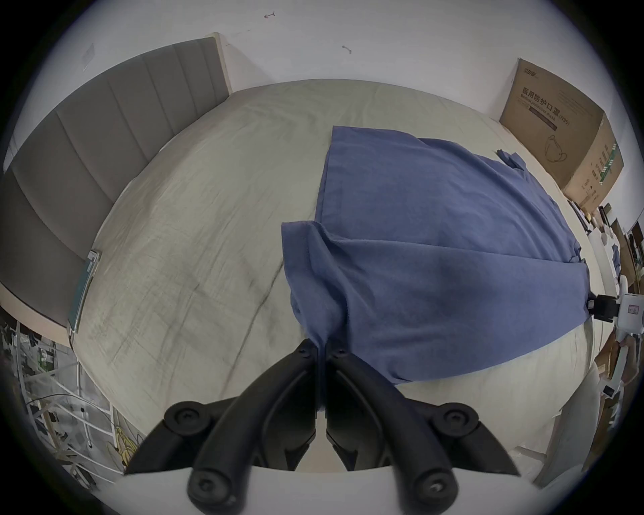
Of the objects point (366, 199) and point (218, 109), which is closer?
point (366, 199)

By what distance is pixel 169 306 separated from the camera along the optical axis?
15.1 cm

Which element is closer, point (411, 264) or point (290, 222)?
point (411, 264)

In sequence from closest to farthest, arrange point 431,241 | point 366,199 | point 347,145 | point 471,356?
point 471,356 < point 431,241 < point 366,199 < point 347,145

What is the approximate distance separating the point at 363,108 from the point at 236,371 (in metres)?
0.551

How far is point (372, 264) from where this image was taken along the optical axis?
0.160 meters

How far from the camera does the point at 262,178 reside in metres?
0.233

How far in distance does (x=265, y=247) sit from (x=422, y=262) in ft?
0.483

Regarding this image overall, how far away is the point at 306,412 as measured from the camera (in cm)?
7.2

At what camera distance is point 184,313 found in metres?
0.148

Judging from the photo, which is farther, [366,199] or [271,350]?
[366,199]

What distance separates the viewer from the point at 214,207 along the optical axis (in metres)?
0.213

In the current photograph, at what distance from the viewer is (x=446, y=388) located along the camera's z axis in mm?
112

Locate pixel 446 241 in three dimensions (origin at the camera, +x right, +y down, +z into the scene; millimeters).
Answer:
(129, -17, 171)

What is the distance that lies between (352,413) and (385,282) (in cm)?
10.9

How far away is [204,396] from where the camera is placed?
0.112 metres

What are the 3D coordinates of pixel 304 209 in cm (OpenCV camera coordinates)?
(-2.0, -5.3, 20.2)

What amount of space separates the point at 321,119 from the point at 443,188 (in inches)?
10.99

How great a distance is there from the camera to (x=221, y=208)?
8.29 inches

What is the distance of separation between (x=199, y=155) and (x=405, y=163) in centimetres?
37.3

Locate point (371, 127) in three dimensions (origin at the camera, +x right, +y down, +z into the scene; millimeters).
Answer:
(95, -256, 308)

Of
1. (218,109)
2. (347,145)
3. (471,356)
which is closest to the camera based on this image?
(471,356)

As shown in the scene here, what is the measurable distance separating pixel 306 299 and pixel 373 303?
53 millimetres
